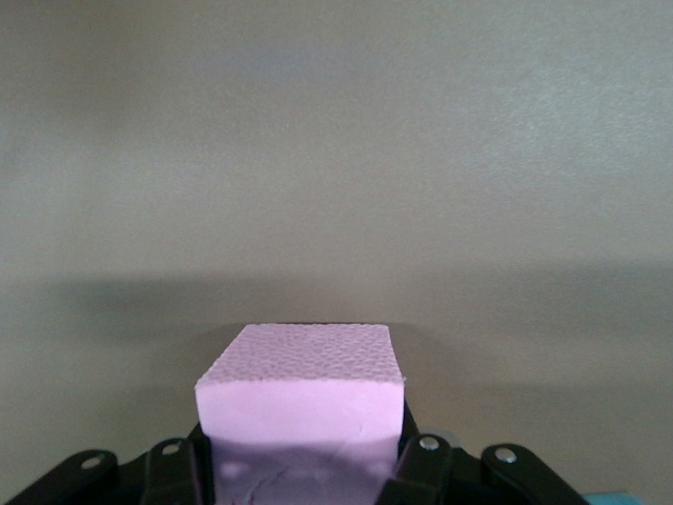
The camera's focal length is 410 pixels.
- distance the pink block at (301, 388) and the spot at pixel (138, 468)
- 0.050 m.
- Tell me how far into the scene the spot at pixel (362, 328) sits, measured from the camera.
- 0.167 m.
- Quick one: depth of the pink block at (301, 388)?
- 0.112 m.
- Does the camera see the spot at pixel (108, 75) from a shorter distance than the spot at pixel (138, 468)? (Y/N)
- N.
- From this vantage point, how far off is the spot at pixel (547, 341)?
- 0.185 m.
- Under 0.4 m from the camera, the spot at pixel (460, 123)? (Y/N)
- Y.
